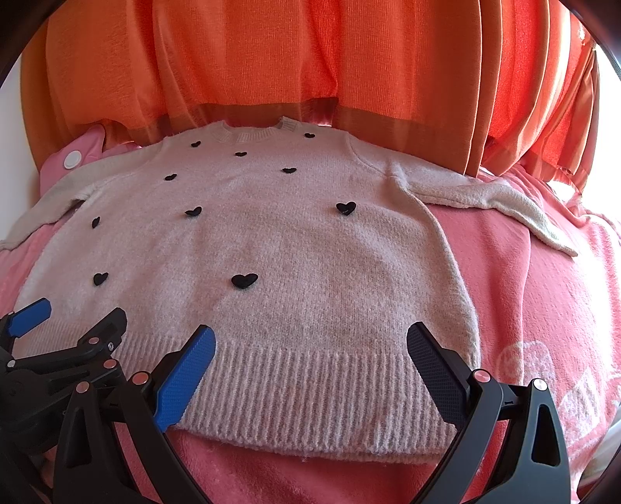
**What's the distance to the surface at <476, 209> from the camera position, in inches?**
13.9 inches

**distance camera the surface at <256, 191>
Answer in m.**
0.329 metres

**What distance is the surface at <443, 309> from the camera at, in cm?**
20.5 centimetres

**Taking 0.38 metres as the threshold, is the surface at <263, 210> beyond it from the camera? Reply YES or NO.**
NO

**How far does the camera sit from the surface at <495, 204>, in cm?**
36.3 centimetres

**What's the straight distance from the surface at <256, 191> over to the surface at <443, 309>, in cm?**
28.4 centimetres

